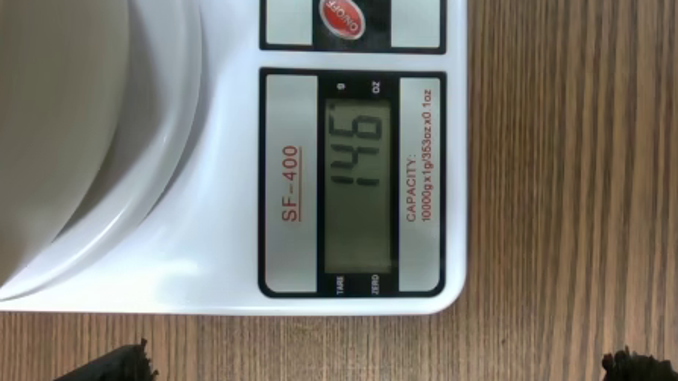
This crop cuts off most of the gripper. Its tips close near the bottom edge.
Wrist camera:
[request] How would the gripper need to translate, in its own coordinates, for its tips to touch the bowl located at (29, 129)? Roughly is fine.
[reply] left by 6 cm, up by 5 cm, forward by 1 cm
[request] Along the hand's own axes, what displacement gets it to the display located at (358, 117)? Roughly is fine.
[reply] left by 1 cm, up by 3 cm, forward by 7 cm
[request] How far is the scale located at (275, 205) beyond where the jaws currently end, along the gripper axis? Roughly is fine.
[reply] 6 cm
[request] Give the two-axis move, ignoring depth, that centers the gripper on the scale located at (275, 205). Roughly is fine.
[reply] left by 3 cm, up by 1 cm
